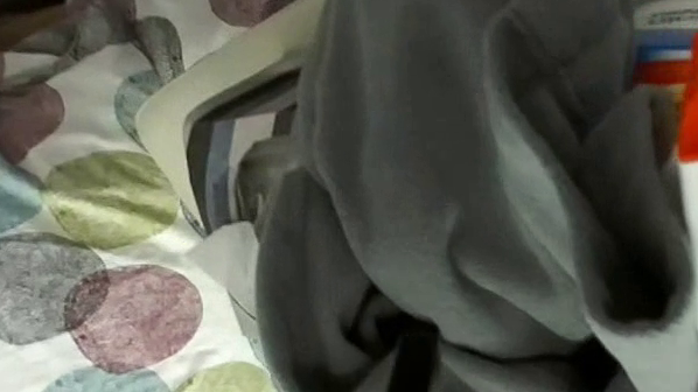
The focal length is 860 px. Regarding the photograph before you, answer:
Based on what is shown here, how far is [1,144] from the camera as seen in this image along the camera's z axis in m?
1.062

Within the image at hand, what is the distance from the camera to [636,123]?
0.234 metres

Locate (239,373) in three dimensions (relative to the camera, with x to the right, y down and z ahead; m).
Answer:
(-0.131, 0.221, 1.086)

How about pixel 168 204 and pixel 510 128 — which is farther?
pixel 168 204

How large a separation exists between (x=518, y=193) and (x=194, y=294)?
838 millimetres

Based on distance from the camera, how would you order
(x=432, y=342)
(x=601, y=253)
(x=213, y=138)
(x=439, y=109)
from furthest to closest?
(x=213, y=138)
(x=439, y=109)
(x=601, y=253)
(x=432, y=342)

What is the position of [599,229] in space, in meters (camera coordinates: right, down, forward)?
(0.073, 0.009, 0.241)

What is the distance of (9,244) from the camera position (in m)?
1.015

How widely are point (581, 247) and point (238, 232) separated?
21.2cm

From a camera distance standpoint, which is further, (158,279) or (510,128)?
(158,279)

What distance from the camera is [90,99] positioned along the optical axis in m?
1.081

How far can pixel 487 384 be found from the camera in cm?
32.8

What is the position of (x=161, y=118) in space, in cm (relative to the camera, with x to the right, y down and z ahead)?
(-11.3, -4.7, 56.7)

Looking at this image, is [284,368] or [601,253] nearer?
[601,253]

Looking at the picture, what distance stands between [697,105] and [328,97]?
0.139 m

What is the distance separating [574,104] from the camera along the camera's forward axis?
10.27 inches

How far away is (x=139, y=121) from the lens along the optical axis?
0.582 meters

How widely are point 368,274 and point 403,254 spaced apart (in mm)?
21

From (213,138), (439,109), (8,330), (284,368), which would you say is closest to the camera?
(439,109)

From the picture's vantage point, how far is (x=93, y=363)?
102.5cm

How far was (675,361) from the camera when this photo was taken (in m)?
0.225

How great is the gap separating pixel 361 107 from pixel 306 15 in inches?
8.75

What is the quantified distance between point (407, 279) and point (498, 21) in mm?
96
